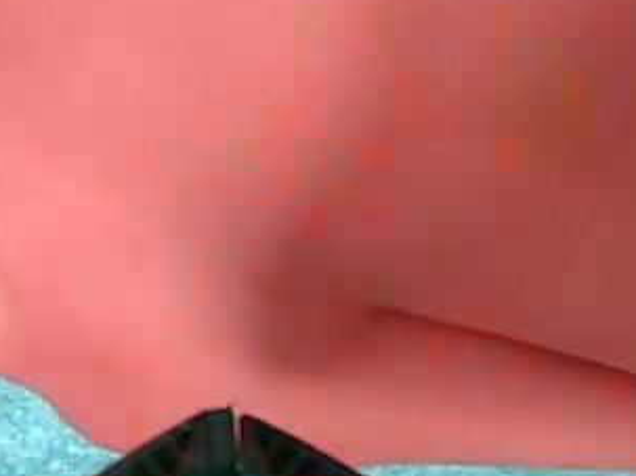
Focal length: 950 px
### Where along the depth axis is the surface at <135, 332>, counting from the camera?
0.141 metres

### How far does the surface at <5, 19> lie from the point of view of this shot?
0.126 metres

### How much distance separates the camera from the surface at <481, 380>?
0.138 metres

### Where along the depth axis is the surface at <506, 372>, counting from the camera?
0.138 metres

